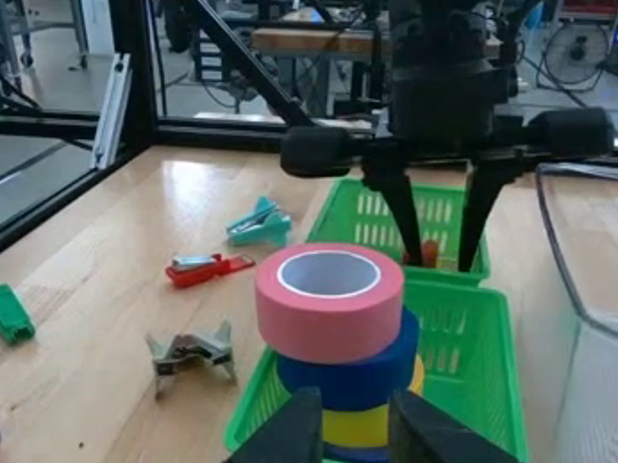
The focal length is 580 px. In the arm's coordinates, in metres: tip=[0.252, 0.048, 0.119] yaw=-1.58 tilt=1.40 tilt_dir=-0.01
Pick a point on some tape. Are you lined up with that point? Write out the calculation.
Tape: pixel (333, 328)
Going straight down, the gripper lands: below the picture
Gap right in the picture ≈ -0.001 m
Gap up in the picture ≈ 0.099 m
Picture right, in the arm's axes = (cos(yaw), sin(yaw)) = (cos(-1.58), sin(-1.58)) = (-0.009, -1.000)
Picture up, in the arm's axes = (-sin(yaw), cos(yaw)) = (1.000, -0.009)
Move = gap right * picture right + gap up * picture up = -0.001 * (-0.009, -1.000) + 0.099 * (1.000, -0.009) = (0.099, 0.000) m
Target = tip + move = (0.252, 0.048) + (0.099, 0.000) = (0.351, 0.048) m
Distance to move = sqrt(0.099^2 + 0.000^2) = 0.099 m
Lined up (within 0.02 m)? 0.099 >= 0.02, so no
